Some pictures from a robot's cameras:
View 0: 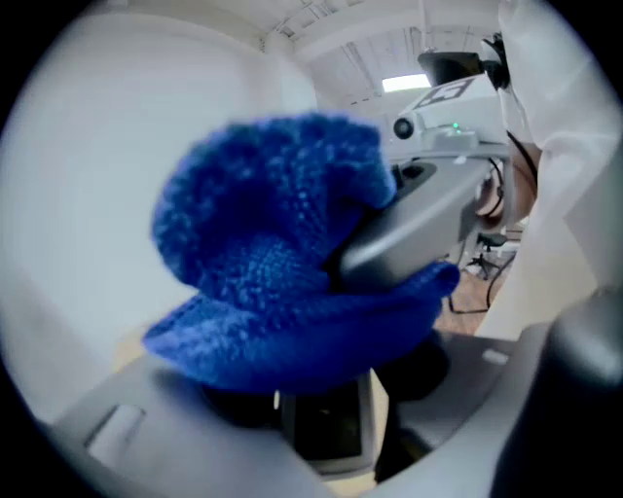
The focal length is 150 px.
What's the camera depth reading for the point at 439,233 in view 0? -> Its depth is about 5.8 cm.
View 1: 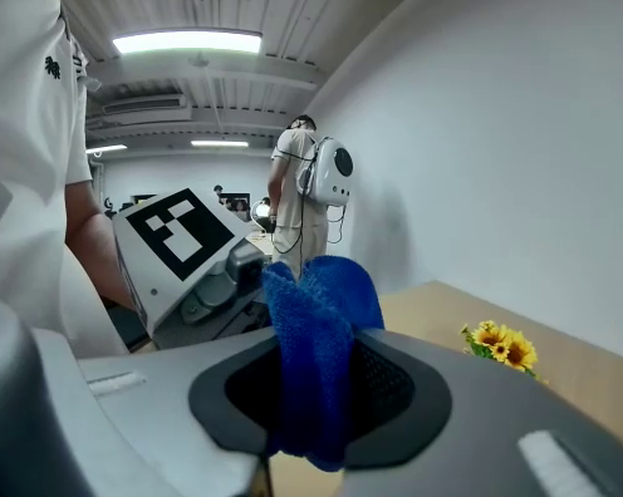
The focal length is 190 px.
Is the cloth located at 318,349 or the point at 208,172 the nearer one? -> I'd say the cloth located at 318,349.
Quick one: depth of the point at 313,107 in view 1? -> Depth: 222.3 cm.
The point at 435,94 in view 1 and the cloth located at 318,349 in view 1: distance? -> Estimated: 127.2 cm.
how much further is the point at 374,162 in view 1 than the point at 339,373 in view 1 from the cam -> About 119.8 cm further away.
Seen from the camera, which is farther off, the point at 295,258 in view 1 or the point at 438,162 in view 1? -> That's the point at 295,258 in view 1.
